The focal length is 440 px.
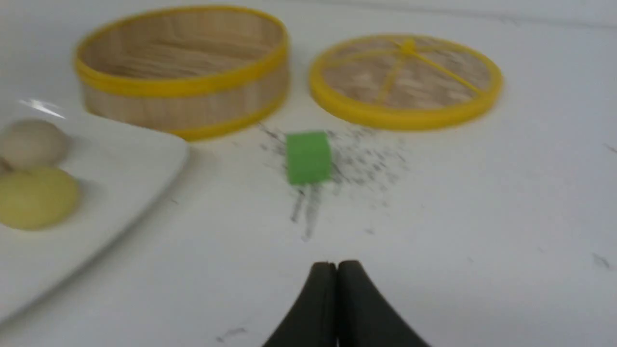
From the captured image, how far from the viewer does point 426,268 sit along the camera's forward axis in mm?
307

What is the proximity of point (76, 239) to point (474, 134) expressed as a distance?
0.363 metres

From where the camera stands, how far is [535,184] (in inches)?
14.90

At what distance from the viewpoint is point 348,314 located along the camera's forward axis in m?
0.090

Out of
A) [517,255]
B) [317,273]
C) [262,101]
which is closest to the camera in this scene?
[317,273]

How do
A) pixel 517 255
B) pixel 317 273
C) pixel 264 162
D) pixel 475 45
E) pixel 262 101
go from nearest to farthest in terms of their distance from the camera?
pixel 317 273 < pixel 517 255 < pixel 264 162 < pixel 262 101 < pixel 475 45

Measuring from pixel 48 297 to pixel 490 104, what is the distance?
0.429 meters

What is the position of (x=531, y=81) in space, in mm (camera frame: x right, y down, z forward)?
(257, -120, 526)

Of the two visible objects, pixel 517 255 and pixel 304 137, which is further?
pixel 304 137

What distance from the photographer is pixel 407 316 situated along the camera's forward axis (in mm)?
277

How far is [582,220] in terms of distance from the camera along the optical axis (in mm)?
345

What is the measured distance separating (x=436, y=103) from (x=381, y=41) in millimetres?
138

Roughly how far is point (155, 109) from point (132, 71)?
11.0cm

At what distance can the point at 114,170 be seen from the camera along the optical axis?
37.4cm

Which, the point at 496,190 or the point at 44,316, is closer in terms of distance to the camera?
the point at 44,316

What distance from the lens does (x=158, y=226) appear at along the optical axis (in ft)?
1.112

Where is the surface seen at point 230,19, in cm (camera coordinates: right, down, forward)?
(-10.9, -20.4, 55.2)

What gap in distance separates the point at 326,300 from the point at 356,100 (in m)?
0.384

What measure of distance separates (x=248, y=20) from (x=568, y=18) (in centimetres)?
49.5

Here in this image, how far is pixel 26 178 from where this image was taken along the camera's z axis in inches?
12.29

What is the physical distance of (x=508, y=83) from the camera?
0.525m

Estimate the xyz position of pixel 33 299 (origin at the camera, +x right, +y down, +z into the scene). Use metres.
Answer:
(-0.176, 0.073, 0.271)
